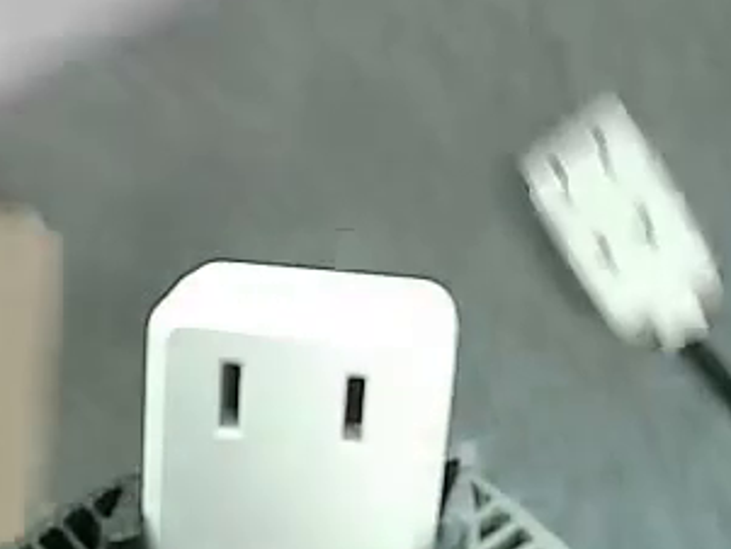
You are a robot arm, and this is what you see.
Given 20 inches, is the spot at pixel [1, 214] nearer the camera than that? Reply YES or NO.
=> YES
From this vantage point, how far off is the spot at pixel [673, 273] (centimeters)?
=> 27.2 centimeters.
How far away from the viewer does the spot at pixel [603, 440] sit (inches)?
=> I'd estimate 11.1 inches.
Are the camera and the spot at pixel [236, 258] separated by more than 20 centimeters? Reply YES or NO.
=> YES
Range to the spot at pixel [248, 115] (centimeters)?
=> Around 36.1 centimeters.
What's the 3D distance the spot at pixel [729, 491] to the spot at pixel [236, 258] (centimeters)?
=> That's roughly 16.0 centimeters.
